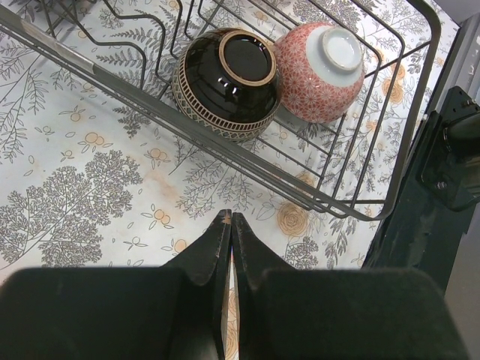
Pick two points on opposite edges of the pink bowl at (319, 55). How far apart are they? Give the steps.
Real size ≈ 10.4 cm
Edge pixels: (314, 23), (328, 121)
Size in pixels = √((328 − 314)² + (121 − 23)²) = 99 px
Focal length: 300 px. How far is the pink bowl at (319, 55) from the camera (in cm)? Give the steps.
Depth = focal length × real size / size in pixels = 300 × 10.4 / 99 = 31.5 cm
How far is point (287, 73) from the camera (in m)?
0.306
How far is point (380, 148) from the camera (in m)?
0.399
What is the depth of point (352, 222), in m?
0.359
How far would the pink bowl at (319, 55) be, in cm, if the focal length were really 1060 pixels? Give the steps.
Depth = focal length × real size / size in pixels = 1060 × 10.4 / 99 = 111.4 cm
